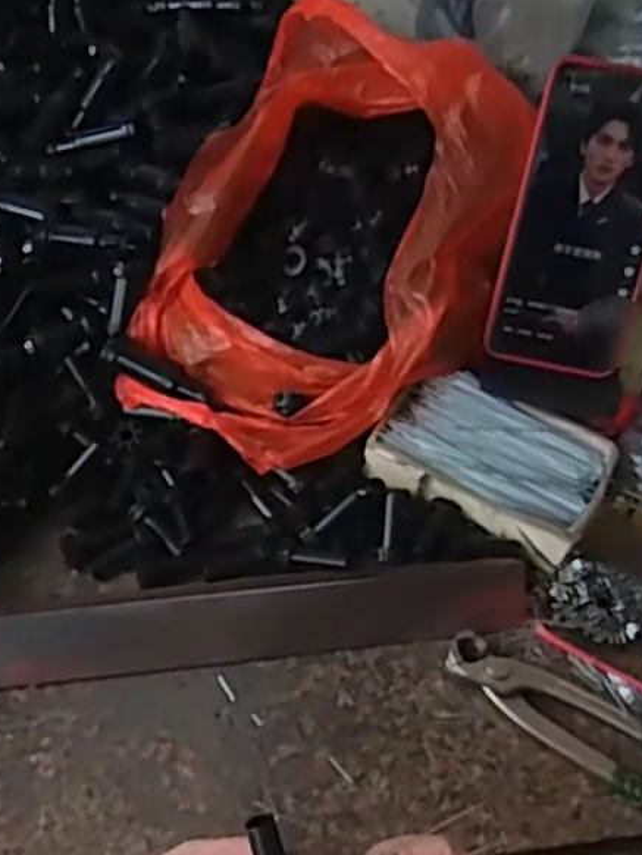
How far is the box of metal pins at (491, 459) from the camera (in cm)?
52.5
